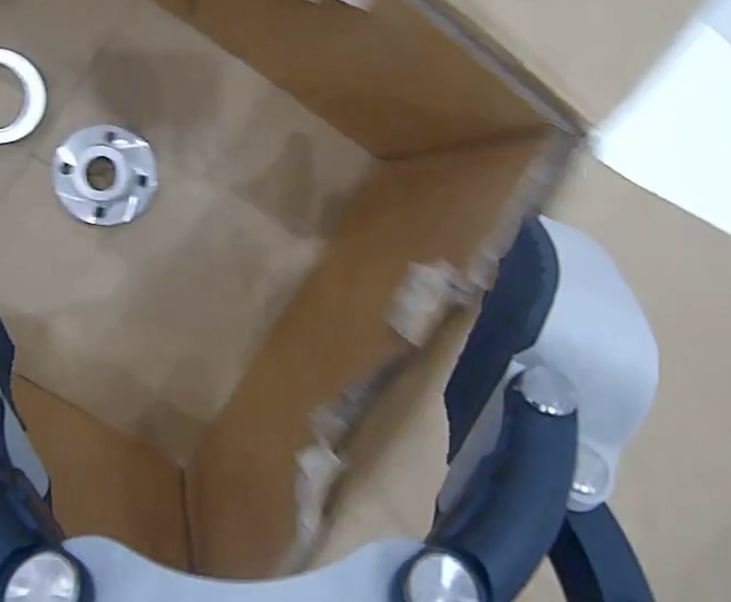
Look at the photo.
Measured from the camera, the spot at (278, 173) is 317 mm away.
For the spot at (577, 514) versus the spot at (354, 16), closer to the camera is the spot at (577, 514).
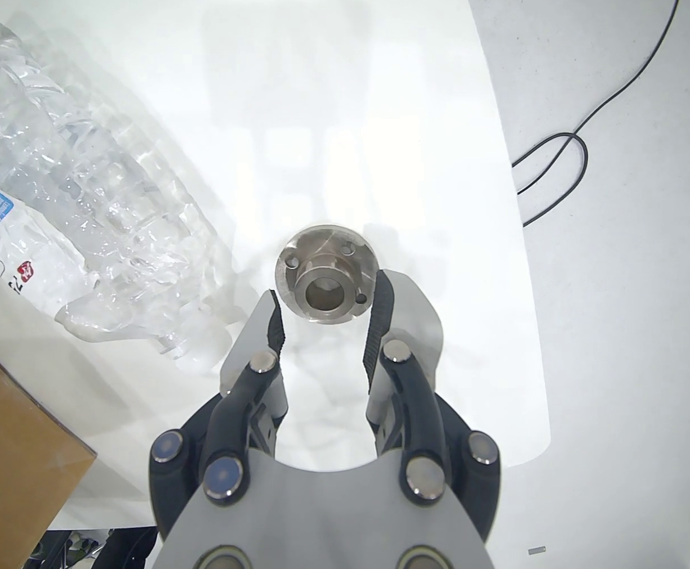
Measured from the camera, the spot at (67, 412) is 231 mm away.
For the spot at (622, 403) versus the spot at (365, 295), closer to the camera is the spot at (365, 295).
